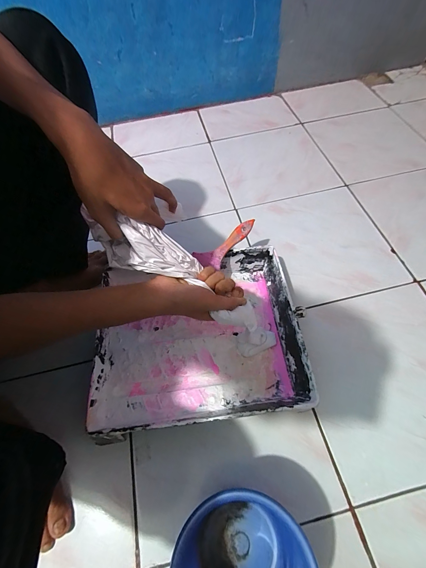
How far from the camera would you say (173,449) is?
40.8 cm

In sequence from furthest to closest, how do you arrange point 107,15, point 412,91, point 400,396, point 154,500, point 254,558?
point 412,91 > point 107,15 > point 400,396 > point 154,500 > point 254,558

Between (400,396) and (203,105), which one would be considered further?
(203,105)

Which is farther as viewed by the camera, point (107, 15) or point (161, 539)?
point (107, 15)

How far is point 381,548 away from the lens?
33.4 cm

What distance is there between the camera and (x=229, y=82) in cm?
82.5

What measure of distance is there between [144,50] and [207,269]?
0.750 metres

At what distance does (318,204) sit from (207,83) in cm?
56.0

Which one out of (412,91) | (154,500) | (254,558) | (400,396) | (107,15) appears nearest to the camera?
(254,558)

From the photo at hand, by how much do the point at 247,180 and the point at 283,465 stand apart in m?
0.646

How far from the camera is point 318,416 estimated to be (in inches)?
16.29

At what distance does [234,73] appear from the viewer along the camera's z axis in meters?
0.806

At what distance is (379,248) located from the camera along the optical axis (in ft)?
1.848

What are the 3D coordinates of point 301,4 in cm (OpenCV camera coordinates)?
(24.7, -78.5, 70.8)

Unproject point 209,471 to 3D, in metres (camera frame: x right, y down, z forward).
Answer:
(-0.006, 0.289, 0.388)

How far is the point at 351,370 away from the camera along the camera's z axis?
1.464 feet

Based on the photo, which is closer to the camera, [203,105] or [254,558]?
[254,558]

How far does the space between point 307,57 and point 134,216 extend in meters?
0.938

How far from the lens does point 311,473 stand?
0.378 meters

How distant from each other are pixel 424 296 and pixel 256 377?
0.378m

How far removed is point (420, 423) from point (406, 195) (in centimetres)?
52.1

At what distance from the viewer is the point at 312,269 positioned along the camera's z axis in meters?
0.550

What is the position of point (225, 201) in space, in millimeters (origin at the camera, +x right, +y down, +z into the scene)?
(32, -217, 663)
